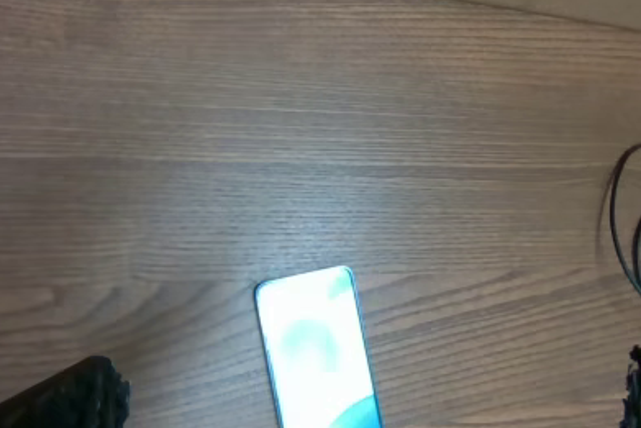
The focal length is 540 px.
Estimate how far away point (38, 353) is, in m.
0.345
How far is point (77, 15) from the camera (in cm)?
38.5
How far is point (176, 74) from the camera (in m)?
0.404
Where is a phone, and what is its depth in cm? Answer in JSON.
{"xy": [307, 304], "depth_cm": 40.2}
